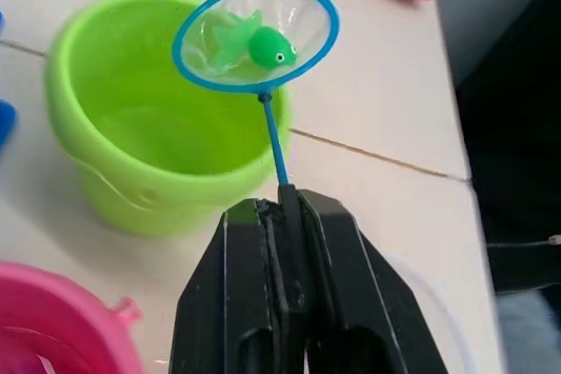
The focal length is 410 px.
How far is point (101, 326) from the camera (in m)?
0.146
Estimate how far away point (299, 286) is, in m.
0.066
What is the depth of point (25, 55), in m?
0.269
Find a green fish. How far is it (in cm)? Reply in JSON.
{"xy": [268, 46], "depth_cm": 17.5}
